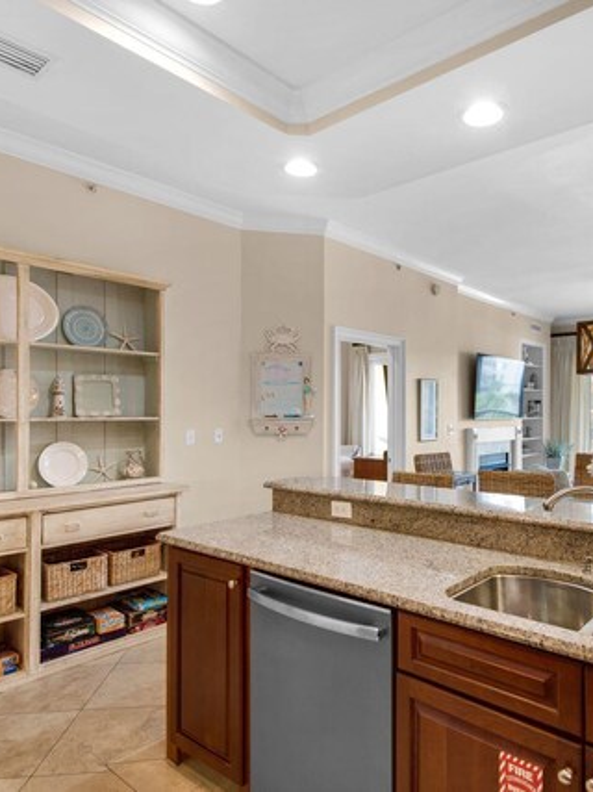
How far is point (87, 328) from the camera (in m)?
3.270
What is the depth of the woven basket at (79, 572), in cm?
296.5
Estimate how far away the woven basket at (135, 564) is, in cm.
322.3
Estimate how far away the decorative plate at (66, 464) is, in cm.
320.3
